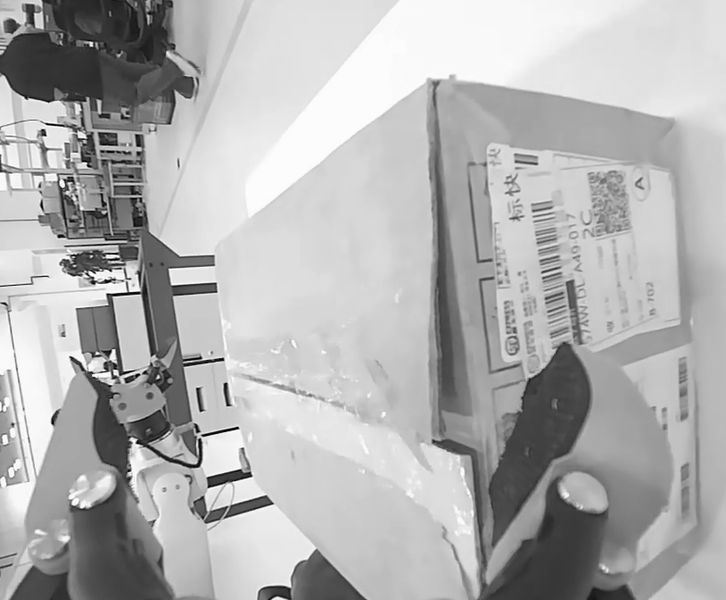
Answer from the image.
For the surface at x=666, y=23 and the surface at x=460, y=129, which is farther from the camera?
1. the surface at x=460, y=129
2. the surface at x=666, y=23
2
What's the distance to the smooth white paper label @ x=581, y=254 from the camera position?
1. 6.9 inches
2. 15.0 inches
1
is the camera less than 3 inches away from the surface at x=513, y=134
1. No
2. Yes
1
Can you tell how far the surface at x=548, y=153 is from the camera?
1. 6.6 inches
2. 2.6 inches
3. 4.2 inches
1
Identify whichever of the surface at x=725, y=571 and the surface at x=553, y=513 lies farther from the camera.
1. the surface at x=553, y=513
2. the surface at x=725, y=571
2
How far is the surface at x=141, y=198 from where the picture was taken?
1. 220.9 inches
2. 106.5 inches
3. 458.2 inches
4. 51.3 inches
1
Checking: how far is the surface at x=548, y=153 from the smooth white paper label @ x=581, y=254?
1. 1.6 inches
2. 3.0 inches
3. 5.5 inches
1
